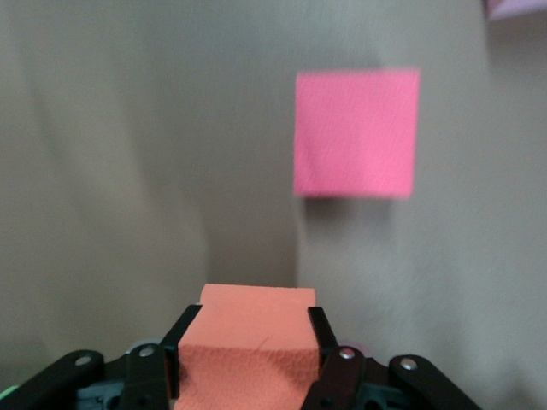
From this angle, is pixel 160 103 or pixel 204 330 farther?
pixel 160 103

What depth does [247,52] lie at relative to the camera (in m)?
0.23

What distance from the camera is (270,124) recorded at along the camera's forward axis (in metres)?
0.23

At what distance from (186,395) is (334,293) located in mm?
135

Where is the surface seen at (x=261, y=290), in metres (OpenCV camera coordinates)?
(-0.008, 0.042, 0.171)

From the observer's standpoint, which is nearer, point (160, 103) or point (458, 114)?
point (458, 114)

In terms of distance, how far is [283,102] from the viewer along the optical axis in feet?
0.74

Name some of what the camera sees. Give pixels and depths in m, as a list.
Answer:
- red block (356,132): 0.163 m
- orange block (248,350): 0.120 m

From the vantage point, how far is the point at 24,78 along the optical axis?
0.844 feet

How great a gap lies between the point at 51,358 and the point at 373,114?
319 millimetres

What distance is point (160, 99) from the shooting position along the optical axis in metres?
0.24

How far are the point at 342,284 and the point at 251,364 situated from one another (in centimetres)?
12.5

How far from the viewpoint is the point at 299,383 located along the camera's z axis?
120 mm

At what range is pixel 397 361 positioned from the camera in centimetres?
10.9

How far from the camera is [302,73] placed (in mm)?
222

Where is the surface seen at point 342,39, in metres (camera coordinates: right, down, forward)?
(0.043, -0.111, 0.216)

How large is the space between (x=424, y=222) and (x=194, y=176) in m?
0.16

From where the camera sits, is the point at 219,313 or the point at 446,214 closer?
the point at 219,313
